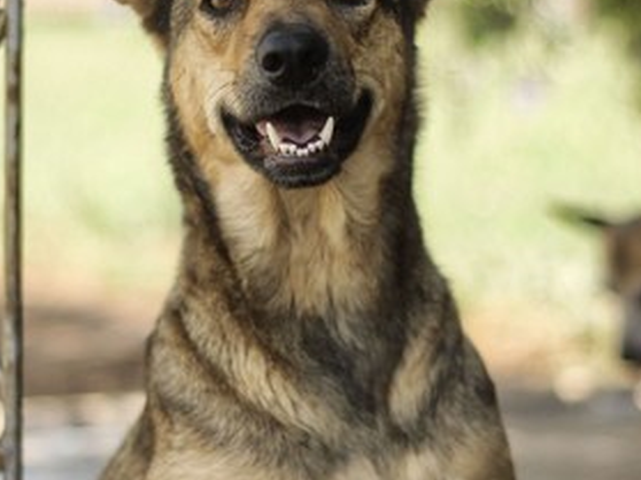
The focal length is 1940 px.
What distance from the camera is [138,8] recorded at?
3.31 metres

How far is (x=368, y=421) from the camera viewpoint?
294 centimetres

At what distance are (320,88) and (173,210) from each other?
7482mm

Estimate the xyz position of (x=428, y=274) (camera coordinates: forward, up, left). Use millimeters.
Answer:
(3158, -56, -175)

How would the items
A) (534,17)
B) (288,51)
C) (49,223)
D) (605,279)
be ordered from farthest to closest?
(49,223) > (534,17) > (605,279) > (288,51)

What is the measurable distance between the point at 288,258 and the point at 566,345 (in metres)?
5.12

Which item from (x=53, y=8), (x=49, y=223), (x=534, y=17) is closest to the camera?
(x=534, y=17)

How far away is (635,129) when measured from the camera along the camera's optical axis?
10.9 metres

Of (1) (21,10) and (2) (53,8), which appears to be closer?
(1) (21,10)

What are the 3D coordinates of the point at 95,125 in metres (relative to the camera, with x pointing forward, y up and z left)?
(12.87, 0.76, 1.49)

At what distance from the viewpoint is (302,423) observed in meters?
2.92

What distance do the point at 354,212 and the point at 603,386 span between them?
166 inches

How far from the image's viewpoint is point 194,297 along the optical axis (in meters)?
3.10

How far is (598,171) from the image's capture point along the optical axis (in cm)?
1093

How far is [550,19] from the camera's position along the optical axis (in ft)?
24.6

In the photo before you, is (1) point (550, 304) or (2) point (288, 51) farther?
(1) point (550, 304)

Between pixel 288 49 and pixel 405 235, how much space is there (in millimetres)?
432

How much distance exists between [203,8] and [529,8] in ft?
14.0

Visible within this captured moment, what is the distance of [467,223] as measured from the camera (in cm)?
996

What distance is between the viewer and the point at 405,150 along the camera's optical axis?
10.3 ft

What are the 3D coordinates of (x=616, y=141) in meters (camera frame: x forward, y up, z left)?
(11.47, 0.58, -1.75)

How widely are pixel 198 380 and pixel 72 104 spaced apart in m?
10.7

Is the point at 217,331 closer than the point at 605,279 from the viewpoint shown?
Yes
